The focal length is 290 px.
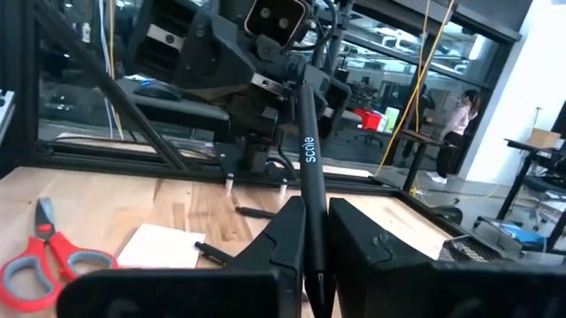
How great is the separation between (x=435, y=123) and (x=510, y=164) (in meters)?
1.370

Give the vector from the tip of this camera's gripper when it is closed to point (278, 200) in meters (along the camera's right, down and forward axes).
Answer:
(-0.030, 0.057, 0.415)

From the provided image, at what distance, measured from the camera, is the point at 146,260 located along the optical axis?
0.954 ft

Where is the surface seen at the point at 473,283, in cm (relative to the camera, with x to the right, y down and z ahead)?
(2.3, 1.5, 3.5)

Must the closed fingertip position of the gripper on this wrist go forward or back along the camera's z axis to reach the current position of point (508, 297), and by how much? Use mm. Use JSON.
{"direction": "back", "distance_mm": 73}

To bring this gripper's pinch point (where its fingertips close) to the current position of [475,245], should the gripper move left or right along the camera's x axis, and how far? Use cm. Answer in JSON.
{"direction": "right", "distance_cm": 18.6}

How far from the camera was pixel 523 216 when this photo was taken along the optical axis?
324.2 cm

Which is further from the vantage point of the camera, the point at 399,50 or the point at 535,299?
the point at 399,50

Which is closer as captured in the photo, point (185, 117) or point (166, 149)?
point (166, 149)

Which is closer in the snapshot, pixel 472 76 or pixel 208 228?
pixel 208 228

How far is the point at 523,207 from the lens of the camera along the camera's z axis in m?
3.361

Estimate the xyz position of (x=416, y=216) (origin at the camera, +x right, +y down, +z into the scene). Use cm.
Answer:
(27.3, 12.4, 61.3)

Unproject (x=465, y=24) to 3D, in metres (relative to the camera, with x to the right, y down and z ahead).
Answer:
(2.445, -1.867, 3.924)

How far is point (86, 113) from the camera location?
271.6 centimetres

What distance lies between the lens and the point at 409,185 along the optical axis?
3.345 m

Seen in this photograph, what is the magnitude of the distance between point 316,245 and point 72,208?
1.259 feet

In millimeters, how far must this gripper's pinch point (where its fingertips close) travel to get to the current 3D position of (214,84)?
142

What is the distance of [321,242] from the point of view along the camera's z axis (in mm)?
90

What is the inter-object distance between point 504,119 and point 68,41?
509.8cm

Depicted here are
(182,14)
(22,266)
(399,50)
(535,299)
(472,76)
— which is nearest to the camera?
(535,299)

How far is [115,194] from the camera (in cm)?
40.5

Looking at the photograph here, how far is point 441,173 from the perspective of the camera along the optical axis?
4.052m

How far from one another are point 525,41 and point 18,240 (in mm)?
5326

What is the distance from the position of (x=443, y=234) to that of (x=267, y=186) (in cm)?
35.9

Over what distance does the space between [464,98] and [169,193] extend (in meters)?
4.560

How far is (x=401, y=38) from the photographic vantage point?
12.210 feet

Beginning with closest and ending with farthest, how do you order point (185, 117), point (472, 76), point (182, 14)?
point (182, 14)
point (185, 117)
point (472, 76)
